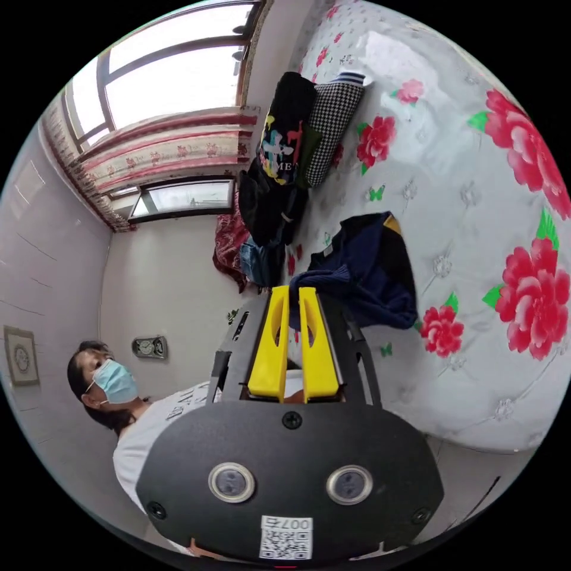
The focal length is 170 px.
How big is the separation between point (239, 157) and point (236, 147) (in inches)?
4.51

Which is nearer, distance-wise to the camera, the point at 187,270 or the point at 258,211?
the point at 258,211

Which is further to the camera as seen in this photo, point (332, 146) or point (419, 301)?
point (332, 146)

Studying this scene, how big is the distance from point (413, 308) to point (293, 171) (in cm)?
47.8

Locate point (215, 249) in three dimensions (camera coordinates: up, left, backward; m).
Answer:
(0.492, 0.842, -1.841)

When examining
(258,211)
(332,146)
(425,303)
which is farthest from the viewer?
(258,211)

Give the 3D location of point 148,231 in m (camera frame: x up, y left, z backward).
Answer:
(0.800, 1.851, -1.716)

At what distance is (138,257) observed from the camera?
5.357 feet

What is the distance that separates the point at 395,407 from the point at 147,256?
2.54 meters

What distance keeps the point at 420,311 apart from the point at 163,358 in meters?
2.24

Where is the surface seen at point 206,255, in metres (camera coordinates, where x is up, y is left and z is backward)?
(0.438, 0.979, -1.898)

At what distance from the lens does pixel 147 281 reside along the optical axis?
163.3cm

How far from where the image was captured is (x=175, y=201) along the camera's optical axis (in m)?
1.60

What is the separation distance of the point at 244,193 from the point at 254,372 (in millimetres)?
782

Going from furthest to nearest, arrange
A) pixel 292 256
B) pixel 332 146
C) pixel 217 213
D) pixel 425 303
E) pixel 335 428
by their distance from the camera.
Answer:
pixel 217 213 → pixel 292 256 → pixel 332 146 → pixel 425 303 → pixel 335 428

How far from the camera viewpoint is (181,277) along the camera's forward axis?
69.74 inches

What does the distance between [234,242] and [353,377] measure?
1728 millimetres

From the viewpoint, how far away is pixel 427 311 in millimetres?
193

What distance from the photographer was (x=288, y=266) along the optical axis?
3.111ft

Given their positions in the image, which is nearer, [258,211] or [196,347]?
[258,211]

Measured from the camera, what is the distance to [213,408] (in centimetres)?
4.7

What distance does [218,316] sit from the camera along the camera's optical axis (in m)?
1.81

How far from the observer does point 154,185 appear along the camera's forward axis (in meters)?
1.31
